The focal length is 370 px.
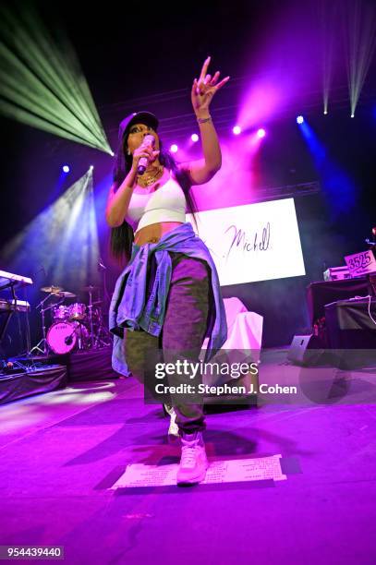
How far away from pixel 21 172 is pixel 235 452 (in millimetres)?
7441

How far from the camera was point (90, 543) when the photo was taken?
1.03m

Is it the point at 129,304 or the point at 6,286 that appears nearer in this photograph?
the point at 129,304

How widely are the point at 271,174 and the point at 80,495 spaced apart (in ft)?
28.6

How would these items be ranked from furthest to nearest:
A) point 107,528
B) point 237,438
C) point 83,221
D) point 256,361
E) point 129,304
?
point 83,221, point 256,361, point 237,438, point 129,304, point 107,528

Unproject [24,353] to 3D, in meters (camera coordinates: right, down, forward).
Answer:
(-3.39, 1.46, 7.72)

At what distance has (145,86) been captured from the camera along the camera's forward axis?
22.1 ft

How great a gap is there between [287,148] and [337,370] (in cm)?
618

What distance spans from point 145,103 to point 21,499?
7.16m

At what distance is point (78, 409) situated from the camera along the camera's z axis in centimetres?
348

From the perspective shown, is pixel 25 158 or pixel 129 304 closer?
pixel 129 304

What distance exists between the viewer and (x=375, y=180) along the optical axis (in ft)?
27.9

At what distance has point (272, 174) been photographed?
904cm

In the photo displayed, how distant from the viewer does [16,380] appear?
4492mm

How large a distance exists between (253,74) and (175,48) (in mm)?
1523

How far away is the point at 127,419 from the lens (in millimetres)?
2779

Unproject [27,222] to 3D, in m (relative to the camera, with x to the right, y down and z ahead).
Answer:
(-3.44, -1.29, 7.98)

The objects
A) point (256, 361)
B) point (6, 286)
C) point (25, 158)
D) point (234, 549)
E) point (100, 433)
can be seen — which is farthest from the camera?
point (25, 158)

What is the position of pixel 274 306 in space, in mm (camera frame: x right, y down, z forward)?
(2153, 584, 9242)

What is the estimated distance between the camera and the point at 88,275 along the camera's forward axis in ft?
30.2

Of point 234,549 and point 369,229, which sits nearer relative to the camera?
point 234,549

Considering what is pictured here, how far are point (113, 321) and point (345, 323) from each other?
342 centimetres

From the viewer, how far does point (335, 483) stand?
1268mm
